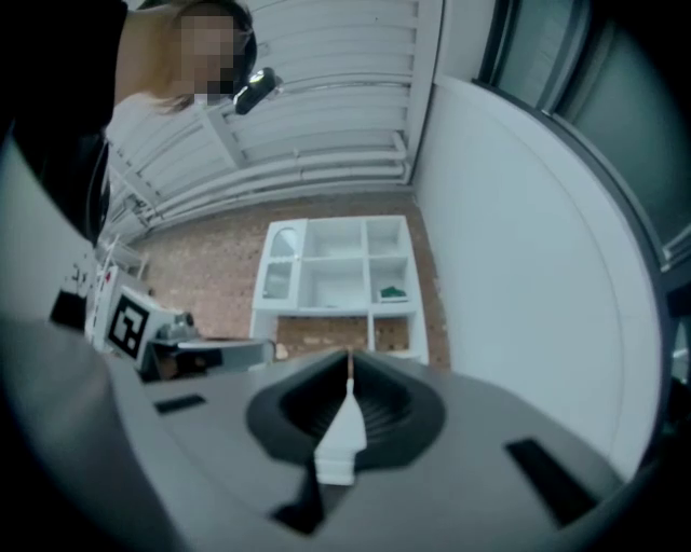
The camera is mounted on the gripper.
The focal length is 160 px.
> What's the distance to the point at (294, 143) from the camera position?
A: 0.34 metres B: 2.87 metres C: 0.69 metres D: 1.41 metres
D
> What's the distance to the point at (357, 271) from the camera position?
A: 0.55 metres B: 0.80 metres C: 1.68 metres D: 1.16 metres
D
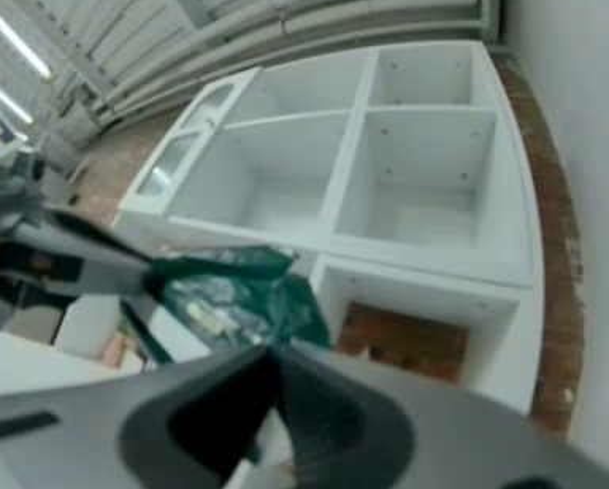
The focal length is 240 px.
> What's the distance to the point at (262, 70) from the camera position?
A: 0.72 metres B: 0.44 metres
A
> What's the distance to the point at (449, 116) from the camera position?
A: 0.82 metres B: 0.39 metres
B
